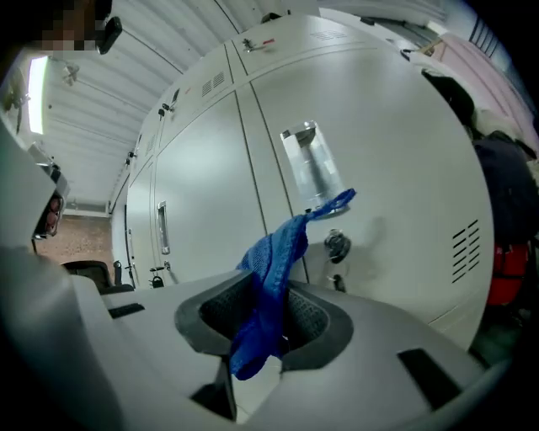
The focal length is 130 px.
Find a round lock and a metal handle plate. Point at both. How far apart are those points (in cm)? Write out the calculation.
Round lock: pixel (337, 244), depth: about 10.9 cm
Metal handle plate: pixel (310, 164), depth: about 12.3 cm
Offset across the image: about 8.2 cm
Depth offset = 12.3 - 10.9 = 1.4 cm
Total distance = sqrt(offset across the image^2 + depth offset^2) = sqrt(8.2^2 + 1.4^2) = 8.3 cm
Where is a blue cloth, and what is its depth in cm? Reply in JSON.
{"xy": [269, 269], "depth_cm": 8.7}
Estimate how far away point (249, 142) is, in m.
0.151
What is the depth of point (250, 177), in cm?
14.7
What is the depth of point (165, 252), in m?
0.209
